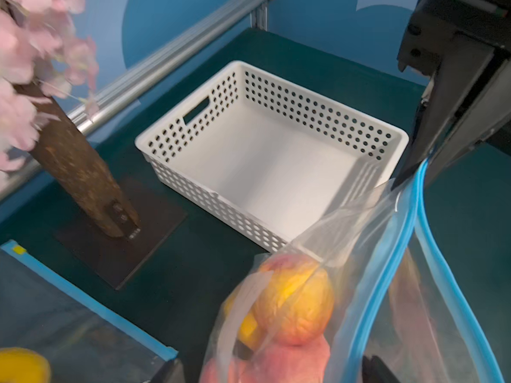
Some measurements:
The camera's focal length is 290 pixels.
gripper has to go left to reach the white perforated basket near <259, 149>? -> yes
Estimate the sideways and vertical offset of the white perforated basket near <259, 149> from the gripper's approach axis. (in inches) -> It's 1 in left and 3 in down in the gripper's frame.
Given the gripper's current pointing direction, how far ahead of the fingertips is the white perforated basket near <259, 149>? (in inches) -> 17 in from the fingertips.
